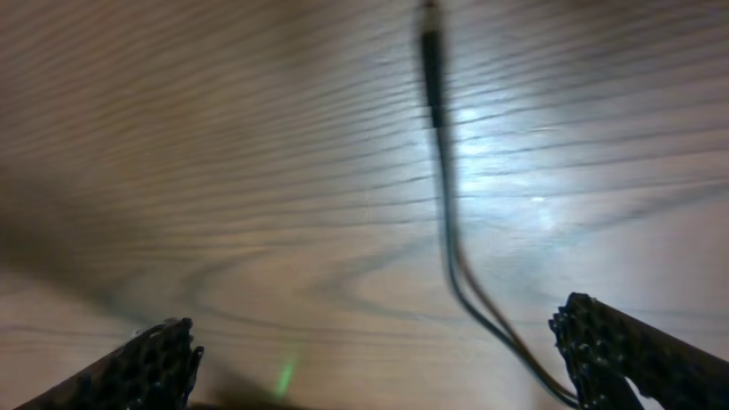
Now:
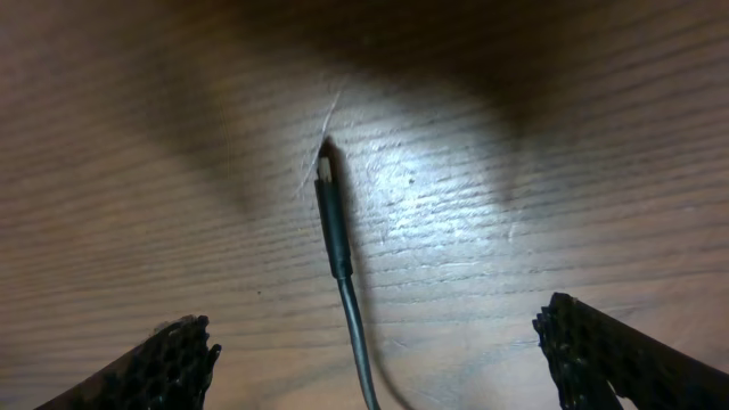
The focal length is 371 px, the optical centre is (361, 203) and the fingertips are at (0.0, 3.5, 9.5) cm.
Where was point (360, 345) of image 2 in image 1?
[444, 222]
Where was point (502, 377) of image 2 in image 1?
[575, 263]
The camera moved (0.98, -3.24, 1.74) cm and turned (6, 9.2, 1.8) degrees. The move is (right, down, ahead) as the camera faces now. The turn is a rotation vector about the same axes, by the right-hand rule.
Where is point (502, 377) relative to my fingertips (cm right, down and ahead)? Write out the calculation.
Match in image 1: (575, 263)
Lens distortion: small
With the camera's turn undone = (575, 263) rotated by (-6, -9.2, -1.8) degrees = (507, 292)
Parallax in y = 292 - 377 = -85 px
Pixels from centre = 292 - 203 = 89 px
Depth = (focal length · move down - pixels from centre · move ahead) / parallax = (371 · (-3.24) - 89 · 1.74) / (-85) = (-1202.04 - 154.86) / (-85) = -1356.9 / (-85) = 16.0 cm
Right of the camera ≈ 6.2 cm
Down from the camera ≈ 7.6 cm
From the fingertips = (right, down, depth) - fingertips = (6.2, 7.6, 16.0) - (0.0, 3.5, 9.5) = (6.2, 4.1, 6.5) cm
Between the fingers? no
